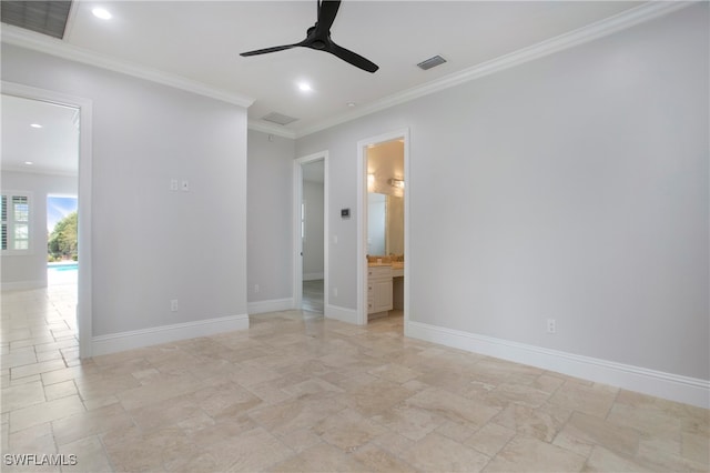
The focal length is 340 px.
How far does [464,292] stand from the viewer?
3.75 m

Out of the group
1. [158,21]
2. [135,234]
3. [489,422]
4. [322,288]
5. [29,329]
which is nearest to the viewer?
[489,422]

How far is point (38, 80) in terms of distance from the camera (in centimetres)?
323

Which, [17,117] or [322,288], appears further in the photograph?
[322,288]

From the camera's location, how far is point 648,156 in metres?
2.67

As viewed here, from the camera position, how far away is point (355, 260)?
495 centimetres

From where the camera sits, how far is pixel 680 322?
2545 millimetres

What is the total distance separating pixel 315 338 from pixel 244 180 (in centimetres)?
229

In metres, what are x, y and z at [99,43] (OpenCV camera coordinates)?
(-2.44, -1.84, 3.24)

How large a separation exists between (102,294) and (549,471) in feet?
13.4

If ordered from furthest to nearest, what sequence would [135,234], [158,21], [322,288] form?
[322,288] → [135,234] → [158,21]

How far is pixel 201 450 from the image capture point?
194 cm

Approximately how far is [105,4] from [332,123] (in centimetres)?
306

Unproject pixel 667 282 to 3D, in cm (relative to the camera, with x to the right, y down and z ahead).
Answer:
(239, 35, 260)

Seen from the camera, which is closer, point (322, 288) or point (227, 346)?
point (227, 346)

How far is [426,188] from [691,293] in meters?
2.49

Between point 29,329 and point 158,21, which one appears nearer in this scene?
point 158,21

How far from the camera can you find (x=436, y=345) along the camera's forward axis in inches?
153

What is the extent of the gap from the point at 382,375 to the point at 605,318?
1.95 meters

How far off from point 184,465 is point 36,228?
396 inches

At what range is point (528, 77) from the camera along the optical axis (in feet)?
10.8

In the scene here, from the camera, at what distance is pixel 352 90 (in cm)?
423

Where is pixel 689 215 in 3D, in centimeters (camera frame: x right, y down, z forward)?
(247, -15, 251)
